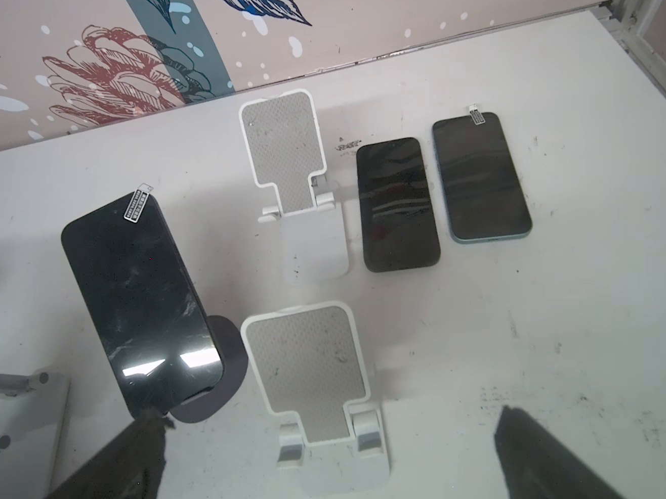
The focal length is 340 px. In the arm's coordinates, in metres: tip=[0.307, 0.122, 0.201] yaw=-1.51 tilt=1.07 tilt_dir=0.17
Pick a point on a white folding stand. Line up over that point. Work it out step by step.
White folding stand: pixel (280, 125)
Spot straight below the gripper: (376, 451)
Gap right in the picture ≈ -0.058 m
Gap up in the picture ≈ 0.219 m
Picture right, in the arm's axes = (cos(yaw), sin(yaw)) = (cos(-1.51), sin(-1.51)) = (0.061, -0.998)
Picture up, in the arm's axes = (-sin(yaw), cos(yaw)) = (0.998, 0.061)
Move = gap right × picture right + gap up × picture up = -0.058 × (0.061, -0.998) + 0.219 × (0.998, 0.061) = (0.215, 0.071) m
Goal = tip + move = (0.307, 0.122) + (0.215, 0.071) = (0.522, 0.193) m
Distance to move = √(0.215² + 0.071²) = 0.226 m
Already lined up (within 0.02 m)? 0.226 ≥ 0.02, so no
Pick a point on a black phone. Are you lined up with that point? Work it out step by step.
Black phone: pixel (402, 245)
Spot straight below the gripper: (376, 451)
Gap right in the picture ≈ 0.034 m
Gap up in the picture ≈ 0.158 m
Picture right, in the arm's axes = (cos(yaw), sin(yaw)) = (cos(-1.51), sin(-1.51)) = (0.061, -0.998)
Picture up, in the arm's axes = (-sin(yaw), cos(yaw)) = (0.998, 0.061)
Move = gap right × picture right + gap up × picture up = 0.034 × (0.061, -0.998) + 0.158 × (0.998, 0.061) = (0.160, -0.024) m
Goal = tip + move = (0.307, 0.122) + (0.160, -0.024) = (0.467, 0.098) m
Distance to move = √(0.160² + (-0.024)²) = 0.162 m
Lined up (within 0.02 m)? 0.162 ≥ 0.02, so no
